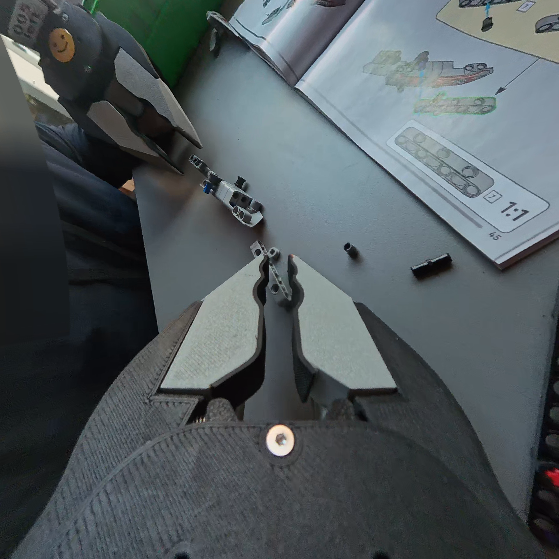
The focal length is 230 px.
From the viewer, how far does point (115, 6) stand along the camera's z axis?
0.850ft

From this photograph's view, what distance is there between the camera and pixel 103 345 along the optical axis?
0.826 feet

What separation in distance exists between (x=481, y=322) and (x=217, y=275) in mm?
173

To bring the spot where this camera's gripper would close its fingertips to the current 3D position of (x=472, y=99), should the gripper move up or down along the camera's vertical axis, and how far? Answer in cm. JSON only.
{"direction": "up", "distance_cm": 7.4}

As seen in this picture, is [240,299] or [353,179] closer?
[240,299]

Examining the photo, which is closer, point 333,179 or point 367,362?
point 367,362

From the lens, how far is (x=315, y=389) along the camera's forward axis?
7.1 centimetres

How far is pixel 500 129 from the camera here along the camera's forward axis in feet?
0.346

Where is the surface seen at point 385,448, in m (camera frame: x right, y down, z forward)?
(0.022, 0.035, 0.049)

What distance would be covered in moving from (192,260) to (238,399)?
18.1cm

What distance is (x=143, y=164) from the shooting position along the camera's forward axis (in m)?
0.357

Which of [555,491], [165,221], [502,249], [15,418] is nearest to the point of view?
[555,491]

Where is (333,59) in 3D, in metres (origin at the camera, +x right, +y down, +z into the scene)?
(0.038, -0.154, 0.164)

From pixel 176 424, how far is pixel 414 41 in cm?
21.6

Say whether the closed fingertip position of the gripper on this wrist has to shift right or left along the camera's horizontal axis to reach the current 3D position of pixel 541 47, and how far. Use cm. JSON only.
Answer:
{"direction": "right", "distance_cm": 11.6}

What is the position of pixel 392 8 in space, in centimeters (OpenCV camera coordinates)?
(7.0, -16.8, 14.6)

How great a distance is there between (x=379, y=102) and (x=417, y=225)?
85 mm

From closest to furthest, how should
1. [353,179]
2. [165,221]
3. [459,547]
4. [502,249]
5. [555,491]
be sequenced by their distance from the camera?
[459,547] < [555,491] < [502,249] < [353,179] < [165,221]

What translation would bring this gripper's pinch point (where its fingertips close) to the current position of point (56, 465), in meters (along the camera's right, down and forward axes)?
(-0.190, 0.173, 0.048)

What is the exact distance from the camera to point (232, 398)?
69mm

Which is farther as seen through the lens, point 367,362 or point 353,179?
point 353,179

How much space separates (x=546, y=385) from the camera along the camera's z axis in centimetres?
8.2

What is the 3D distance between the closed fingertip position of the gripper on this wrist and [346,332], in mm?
81

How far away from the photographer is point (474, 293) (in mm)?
100

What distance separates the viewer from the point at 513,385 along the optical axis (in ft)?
0.286

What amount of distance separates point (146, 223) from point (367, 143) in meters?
0.278
